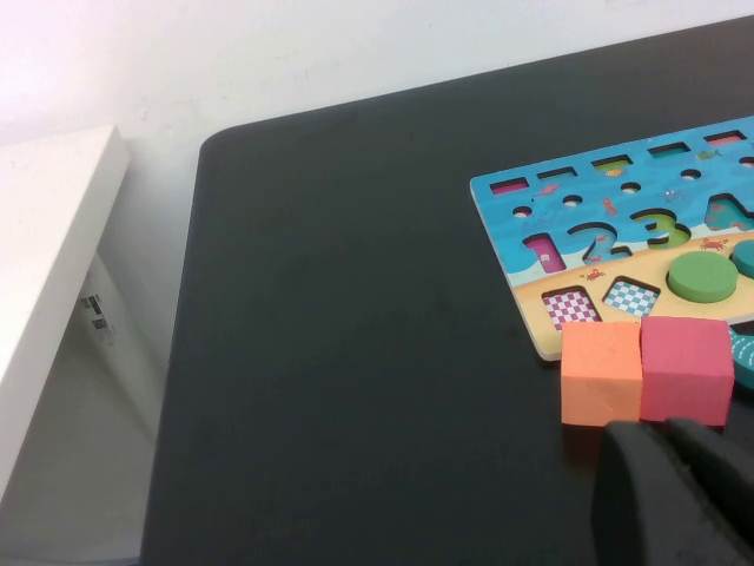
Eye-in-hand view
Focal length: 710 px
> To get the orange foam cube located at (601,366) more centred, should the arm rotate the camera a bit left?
no
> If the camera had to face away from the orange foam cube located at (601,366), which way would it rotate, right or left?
left
